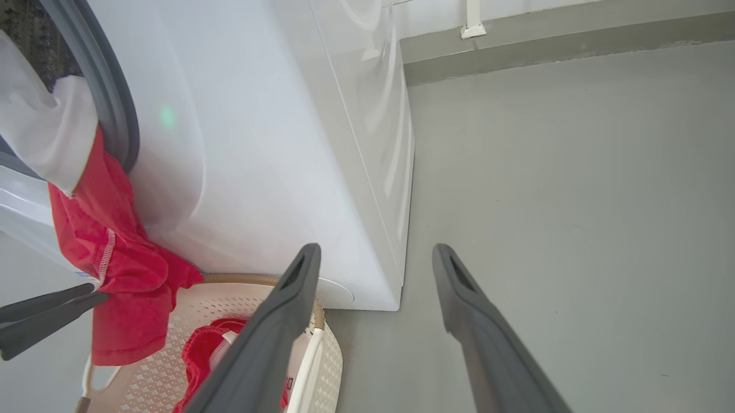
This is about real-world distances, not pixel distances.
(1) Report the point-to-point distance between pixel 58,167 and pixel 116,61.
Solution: 9.7 centimetres.
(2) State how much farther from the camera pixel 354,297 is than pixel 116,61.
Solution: 18.3 centimetres.
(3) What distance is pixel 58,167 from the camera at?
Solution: 20.8 centimetres.
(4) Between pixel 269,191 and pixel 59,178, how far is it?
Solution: 16.1 centimetres.
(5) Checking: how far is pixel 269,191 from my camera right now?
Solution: 24.4 centimetres.
